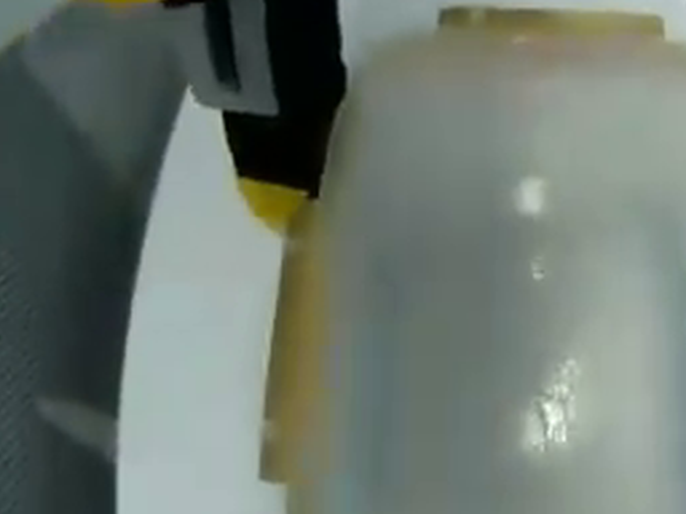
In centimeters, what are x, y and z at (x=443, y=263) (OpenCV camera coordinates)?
(3.0, 0.2, 16.7)

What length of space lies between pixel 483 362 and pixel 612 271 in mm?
47

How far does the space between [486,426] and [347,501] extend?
0.150 feet

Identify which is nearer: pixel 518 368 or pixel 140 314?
pixel 518 368

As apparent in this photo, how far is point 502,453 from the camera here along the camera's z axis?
0.476 ft

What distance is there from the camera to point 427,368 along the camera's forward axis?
159mm

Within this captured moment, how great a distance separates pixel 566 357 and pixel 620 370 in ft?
0.053

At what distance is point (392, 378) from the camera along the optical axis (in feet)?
0.524

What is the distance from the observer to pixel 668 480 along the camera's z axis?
13.1cm

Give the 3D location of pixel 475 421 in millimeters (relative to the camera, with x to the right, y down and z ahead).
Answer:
(35, 46, 150)

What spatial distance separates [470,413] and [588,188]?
0.079 m

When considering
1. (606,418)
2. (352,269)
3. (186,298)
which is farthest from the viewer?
(186,298)

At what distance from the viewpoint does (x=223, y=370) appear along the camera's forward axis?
0.669ft

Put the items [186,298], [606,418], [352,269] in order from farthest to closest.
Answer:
[186,298] > [352,269] > [606,418]

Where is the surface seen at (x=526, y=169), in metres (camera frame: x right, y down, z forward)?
(0.057, -0.028, 0.171)

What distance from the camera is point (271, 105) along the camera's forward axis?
0.109 metres

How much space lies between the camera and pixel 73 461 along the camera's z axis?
0.687 ft

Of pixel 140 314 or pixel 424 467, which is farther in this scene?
pixel 140 314

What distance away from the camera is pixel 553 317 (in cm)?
15.4

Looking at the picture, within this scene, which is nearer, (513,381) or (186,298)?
(513,381)

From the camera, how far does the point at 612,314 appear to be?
0.150 metres

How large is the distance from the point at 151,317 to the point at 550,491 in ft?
0.533
